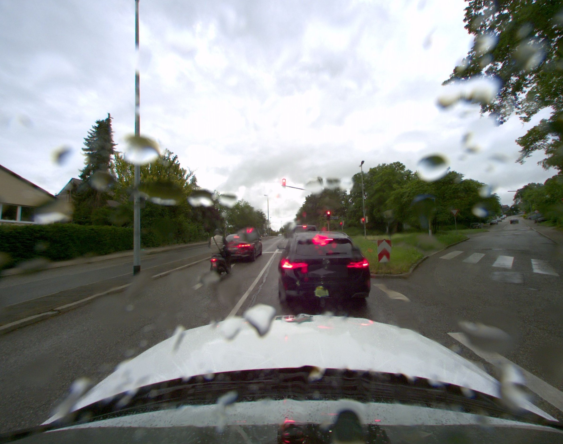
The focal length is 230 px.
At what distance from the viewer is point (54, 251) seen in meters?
14.5

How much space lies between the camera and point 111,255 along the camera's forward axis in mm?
18559

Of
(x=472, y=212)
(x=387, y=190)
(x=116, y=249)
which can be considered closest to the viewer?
(x=116, y=249)

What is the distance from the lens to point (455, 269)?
752 centimetres

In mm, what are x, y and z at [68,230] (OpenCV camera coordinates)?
(-13564, 574, 15350)

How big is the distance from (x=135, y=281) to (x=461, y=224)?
237 ft

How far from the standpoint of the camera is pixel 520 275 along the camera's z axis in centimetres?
631

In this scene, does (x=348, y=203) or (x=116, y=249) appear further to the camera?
(x=348, y=203)

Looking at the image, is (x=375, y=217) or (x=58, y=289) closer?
(x=58, y=289)

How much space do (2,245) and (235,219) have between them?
199ft

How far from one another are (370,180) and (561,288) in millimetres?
45550

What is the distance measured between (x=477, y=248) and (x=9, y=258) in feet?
83.9

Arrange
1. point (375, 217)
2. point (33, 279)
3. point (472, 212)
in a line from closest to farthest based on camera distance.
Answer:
point (33, 279), point (375, 217), point (472, 212)

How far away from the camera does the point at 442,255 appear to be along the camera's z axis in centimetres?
1093

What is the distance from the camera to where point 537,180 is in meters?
19.0

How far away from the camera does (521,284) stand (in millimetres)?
5436

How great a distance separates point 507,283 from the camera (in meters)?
5.64

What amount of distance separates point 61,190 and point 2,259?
31224 mm

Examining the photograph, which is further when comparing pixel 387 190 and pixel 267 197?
pixel 267 197

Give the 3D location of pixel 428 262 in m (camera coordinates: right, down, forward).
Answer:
(6.14, 1.66, 9.25)

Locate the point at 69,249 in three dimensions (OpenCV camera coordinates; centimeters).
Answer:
(-1354, 179, 1531)

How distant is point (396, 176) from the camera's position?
41240 mm

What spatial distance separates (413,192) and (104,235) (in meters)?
24.2
